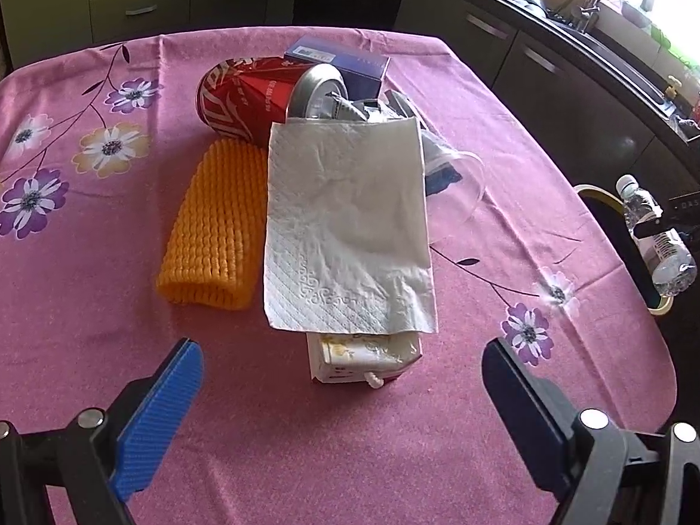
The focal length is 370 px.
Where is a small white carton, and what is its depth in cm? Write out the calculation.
Position in the image: (362, 361)
Edges: (363, 336), (364, 381)
Size in the image = √((364 − 363)² + (381 − 336)²) = 45 px
Physical size ≈ 2.2 cm
Distance = focal length × physical size / size in the image = 370 × 2.2 / 45 = 18.1 cm
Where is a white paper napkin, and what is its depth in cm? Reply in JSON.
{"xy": [347, 223], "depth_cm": 20.5}
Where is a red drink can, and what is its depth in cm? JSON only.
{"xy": [261, 98], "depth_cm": 22.4}
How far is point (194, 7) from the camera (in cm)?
134.3
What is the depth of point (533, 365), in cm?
22.1
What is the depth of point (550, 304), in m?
0.255
